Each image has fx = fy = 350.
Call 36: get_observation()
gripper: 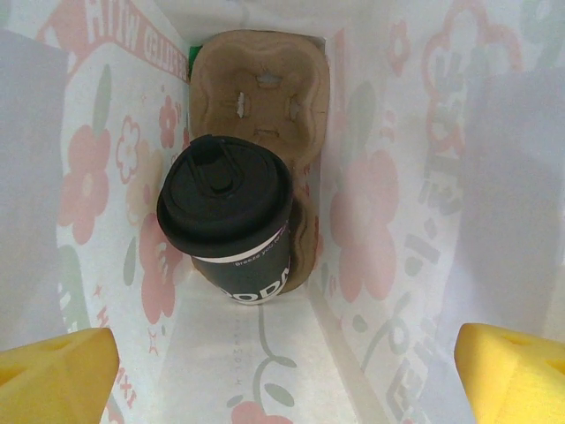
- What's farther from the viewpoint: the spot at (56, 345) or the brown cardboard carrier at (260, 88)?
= brown cardboard carrier at (260, 88)
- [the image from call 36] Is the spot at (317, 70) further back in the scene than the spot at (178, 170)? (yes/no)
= Yes
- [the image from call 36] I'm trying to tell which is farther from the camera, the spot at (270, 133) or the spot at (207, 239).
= spot at (270, 133)
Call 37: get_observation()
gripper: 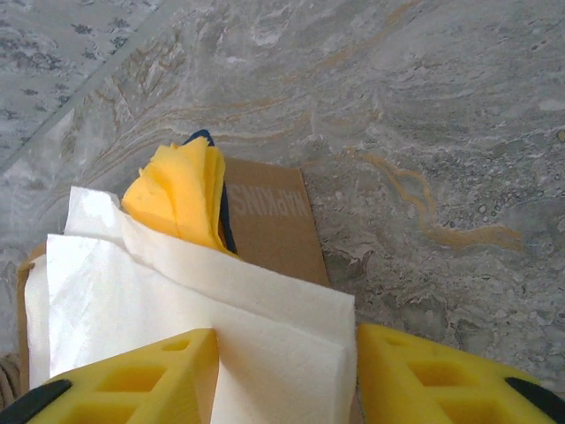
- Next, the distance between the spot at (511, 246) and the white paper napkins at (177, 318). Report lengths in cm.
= 11.3
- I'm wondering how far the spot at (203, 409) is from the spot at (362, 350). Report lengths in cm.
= 3.9
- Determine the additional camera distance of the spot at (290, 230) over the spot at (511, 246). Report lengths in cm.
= 2.6
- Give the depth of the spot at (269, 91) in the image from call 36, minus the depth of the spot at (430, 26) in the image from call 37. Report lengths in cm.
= 14.2
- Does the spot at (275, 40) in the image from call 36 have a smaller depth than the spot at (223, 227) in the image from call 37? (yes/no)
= No
